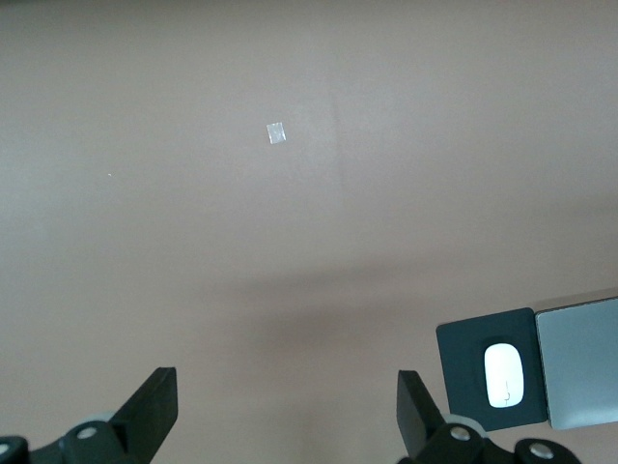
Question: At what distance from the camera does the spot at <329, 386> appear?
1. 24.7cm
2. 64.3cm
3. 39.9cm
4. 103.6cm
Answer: 2. 64.3cm

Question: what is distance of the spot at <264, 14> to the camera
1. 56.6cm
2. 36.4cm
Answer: 1. 56.6cm

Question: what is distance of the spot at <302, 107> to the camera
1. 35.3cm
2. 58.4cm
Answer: 2. 58.4cm

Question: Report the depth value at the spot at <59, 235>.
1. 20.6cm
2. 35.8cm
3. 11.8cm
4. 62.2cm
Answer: 4. 62.2cm

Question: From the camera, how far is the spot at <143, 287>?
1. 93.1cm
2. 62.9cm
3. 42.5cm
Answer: 2. 62.9cm

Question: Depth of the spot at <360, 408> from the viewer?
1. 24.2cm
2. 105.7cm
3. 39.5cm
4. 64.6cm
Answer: 4. 64.6cm

